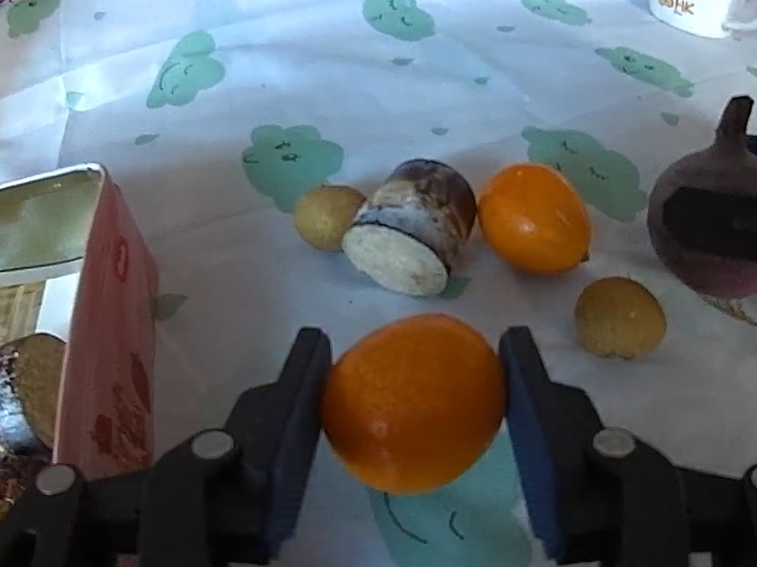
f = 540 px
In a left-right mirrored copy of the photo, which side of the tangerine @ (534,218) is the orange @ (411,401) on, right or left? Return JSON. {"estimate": "right"}
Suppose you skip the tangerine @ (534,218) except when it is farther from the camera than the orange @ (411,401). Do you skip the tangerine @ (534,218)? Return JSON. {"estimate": "no"}
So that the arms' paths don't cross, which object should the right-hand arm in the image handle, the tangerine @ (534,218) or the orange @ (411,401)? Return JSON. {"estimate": "the tangerine"}
